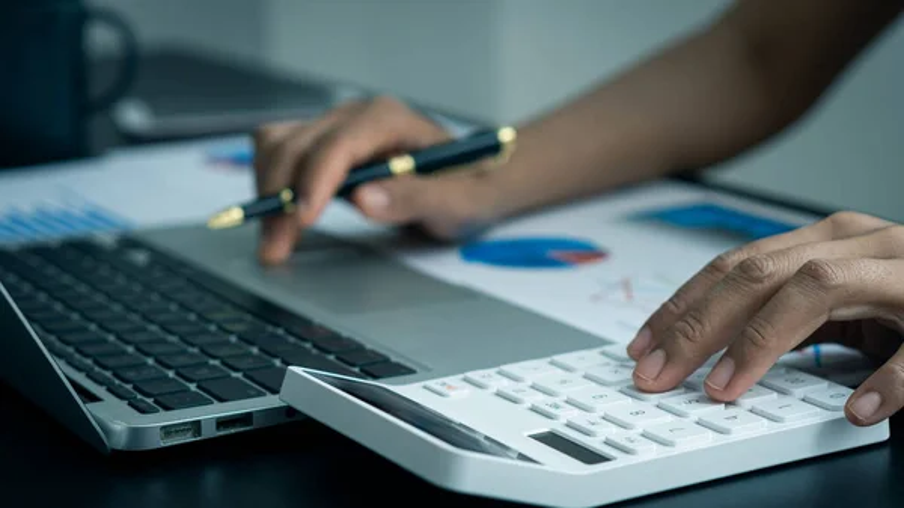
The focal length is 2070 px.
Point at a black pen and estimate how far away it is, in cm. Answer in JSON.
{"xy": [383, 169], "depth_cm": 82.9}
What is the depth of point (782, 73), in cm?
94.0
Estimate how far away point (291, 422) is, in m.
0.629
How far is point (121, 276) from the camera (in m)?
0.767
